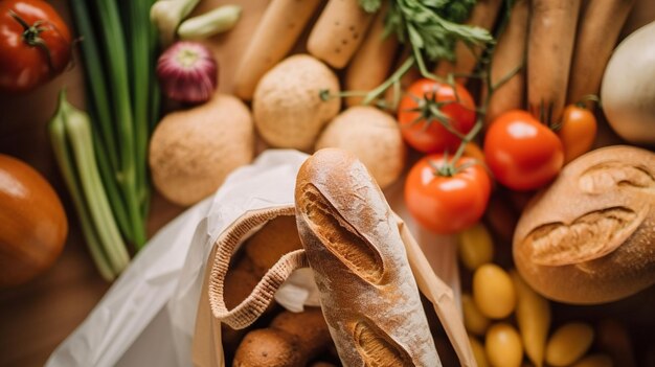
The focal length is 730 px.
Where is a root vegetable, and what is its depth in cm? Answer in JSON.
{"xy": [200, 148], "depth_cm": 62.3}
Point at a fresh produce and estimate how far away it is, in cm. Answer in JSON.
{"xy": [88, 187], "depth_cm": 63.5}
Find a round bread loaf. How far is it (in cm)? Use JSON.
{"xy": [592, 229], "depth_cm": 57.4}
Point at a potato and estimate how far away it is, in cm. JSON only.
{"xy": [295, 102], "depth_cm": 62.0}
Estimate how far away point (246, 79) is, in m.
0.66
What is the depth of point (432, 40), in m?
0.61
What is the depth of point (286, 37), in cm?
64.4
